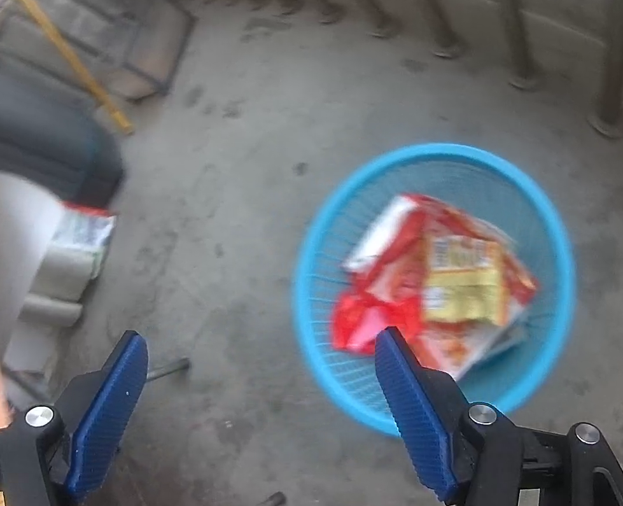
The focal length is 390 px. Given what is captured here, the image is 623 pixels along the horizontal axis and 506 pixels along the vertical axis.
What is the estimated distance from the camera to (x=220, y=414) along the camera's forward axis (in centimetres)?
66.9

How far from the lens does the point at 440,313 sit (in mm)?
375

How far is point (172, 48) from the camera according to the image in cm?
101.4

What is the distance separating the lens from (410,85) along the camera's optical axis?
0.603 meters

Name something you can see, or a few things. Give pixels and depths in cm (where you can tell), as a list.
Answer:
- yellow wrapper [464, 279]: 35.7 cm
- blue mesh basket [433, 154]
- yellow stick [68, 57]
- concrete kerb [527, 32]

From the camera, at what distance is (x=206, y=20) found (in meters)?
1.025

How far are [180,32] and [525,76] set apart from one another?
1.001 meters

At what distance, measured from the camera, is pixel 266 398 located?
0.626m

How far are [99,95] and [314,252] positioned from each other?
3.349 ft

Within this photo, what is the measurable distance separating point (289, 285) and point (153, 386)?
413 millimetres

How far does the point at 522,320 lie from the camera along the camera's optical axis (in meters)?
0.368

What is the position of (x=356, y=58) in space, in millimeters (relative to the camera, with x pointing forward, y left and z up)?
(676, -94, 364)

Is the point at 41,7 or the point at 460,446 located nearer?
the point at 460,446

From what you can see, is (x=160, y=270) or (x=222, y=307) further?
(x=160, y=270)

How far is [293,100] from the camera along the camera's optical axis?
74.2 centimetres

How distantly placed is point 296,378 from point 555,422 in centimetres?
39.7

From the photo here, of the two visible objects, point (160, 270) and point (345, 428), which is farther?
point (160, 270)

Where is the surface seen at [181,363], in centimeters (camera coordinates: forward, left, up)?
(73.1, 25.6, -22.4)
